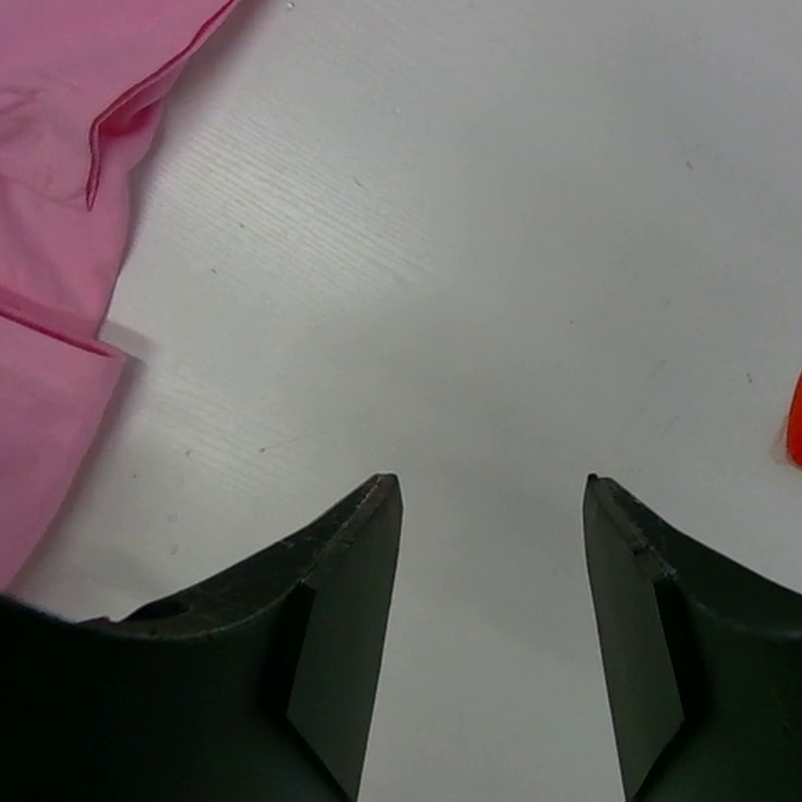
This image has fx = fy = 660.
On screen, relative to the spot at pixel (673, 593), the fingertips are higher.
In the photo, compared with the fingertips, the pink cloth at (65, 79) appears higher.
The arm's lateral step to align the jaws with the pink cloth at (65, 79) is 0.19 metres to the left.
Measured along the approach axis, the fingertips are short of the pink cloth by 0.21 metres.
